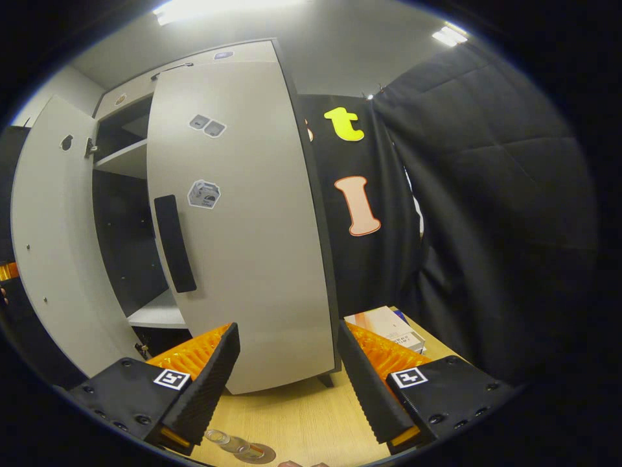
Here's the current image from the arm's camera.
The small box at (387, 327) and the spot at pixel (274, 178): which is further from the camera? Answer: The small box at (387, 327) is more distant.
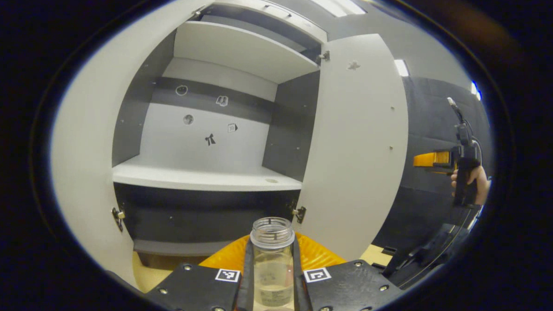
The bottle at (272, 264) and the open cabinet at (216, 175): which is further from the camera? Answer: The open cabinet is more distant.
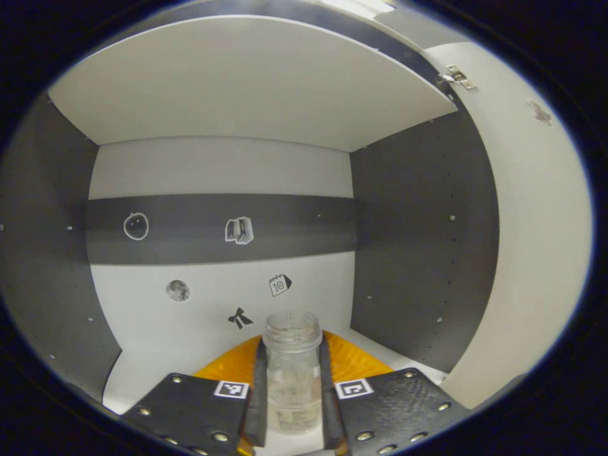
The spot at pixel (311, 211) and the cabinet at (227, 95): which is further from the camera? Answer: The spot at pixel (311, 211) is more distant.
